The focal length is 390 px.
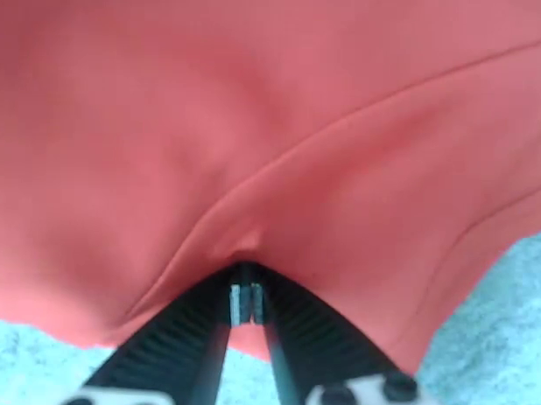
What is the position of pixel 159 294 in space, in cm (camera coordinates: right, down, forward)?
(-3.4, 2.9, 12.3)

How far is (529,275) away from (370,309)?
5.6cm

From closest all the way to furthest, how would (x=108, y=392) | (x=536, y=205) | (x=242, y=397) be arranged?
(x=108, y=392) → (x=536, y=205) → (x=242, y=397)

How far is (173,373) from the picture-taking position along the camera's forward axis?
0.08m

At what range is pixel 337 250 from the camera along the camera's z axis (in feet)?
0.41

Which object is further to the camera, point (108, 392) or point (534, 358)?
point (534, 358)

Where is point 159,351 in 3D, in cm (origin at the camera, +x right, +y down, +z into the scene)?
(-2.5, 3.4, 9.0)

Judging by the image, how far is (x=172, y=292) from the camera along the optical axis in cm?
12.4

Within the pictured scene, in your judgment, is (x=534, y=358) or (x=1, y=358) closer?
(x=1, y=358)

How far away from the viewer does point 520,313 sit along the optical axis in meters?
0.14

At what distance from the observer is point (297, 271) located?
5.03 inches

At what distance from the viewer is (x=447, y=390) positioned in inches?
6.32

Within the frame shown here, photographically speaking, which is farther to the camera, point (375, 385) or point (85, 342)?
point (85, 342)

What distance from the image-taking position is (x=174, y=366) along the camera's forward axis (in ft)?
0.28

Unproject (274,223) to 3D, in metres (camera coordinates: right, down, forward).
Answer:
(0.001, 0.006, 0.122)

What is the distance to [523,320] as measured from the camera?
14.6cm

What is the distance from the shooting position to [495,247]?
12.1cm

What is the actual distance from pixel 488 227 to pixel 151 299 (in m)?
0.10

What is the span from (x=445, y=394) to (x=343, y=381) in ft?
0.35

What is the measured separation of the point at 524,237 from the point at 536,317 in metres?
0.05

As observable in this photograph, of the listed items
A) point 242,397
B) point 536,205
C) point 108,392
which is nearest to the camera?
point 108,392

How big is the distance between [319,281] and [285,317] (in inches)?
1.11
